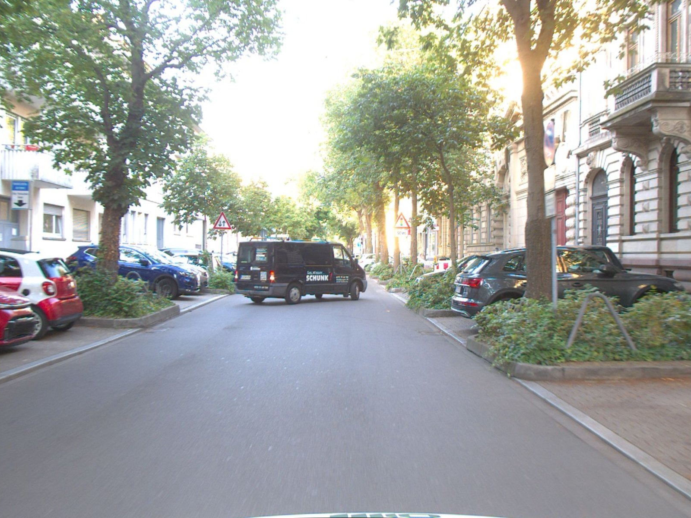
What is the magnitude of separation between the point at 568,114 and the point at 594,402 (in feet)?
67.3

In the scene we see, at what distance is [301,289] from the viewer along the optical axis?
22563mm

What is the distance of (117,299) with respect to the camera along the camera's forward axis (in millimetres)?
15404

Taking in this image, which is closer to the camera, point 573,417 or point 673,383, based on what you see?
point 573,417

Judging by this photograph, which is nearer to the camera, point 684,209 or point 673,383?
point 673,383

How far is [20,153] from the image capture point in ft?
75.0

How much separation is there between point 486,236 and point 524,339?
31739mm

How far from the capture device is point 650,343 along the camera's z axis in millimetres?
9838

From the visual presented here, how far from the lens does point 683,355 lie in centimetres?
916

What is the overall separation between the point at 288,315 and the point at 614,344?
10218mm

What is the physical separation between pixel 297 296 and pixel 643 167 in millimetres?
10944

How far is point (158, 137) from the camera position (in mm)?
15970

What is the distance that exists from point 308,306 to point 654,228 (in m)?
10.2

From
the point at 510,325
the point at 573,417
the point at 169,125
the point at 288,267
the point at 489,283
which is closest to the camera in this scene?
the point at 573,417

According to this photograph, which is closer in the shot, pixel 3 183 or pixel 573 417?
pixel 573 417

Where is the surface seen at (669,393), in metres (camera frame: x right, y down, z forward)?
(3.63, 1.44, 7.80)

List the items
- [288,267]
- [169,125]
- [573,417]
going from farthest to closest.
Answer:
[288,267]
[169,125]
[573,417]

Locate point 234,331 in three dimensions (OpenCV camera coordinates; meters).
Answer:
(-2.33, 1.45, 14.63)

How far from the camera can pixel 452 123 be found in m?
18.3

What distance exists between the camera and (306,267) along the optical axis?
2261cm

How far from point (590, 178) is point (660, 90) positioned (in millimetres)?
7569

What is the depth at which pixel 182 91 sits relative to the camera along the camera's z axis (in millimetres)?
17386

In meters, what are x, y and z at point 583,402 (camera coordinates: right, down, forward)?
(2.53, 1.46, 7.43)
